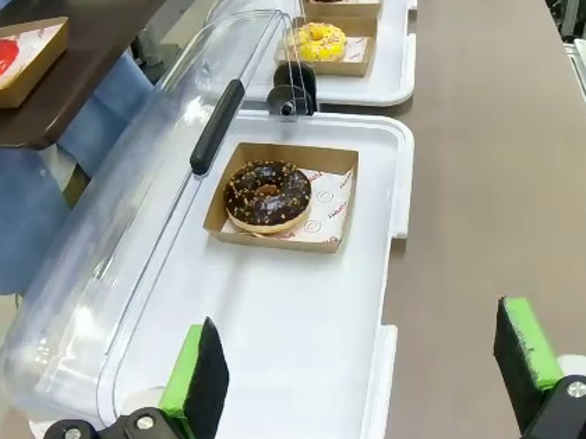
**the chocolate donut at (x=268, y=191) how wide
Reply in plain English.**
The real width of the chocolate donut at (x=268, y=191) is roughly 3.8 in.

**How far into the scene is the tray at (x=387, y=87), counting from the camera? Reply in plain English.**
From the look of it, the tray at (x=387, y=87) is 28.2 in from the camera.

